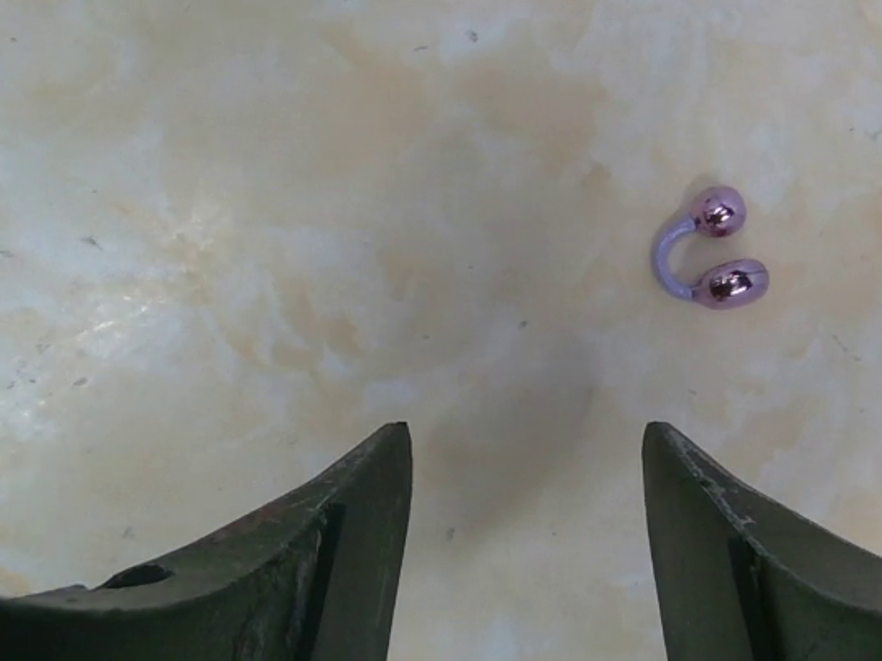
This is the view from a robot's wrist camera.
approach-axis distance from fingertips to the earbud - 5 centimetres
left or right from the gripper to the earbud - Right
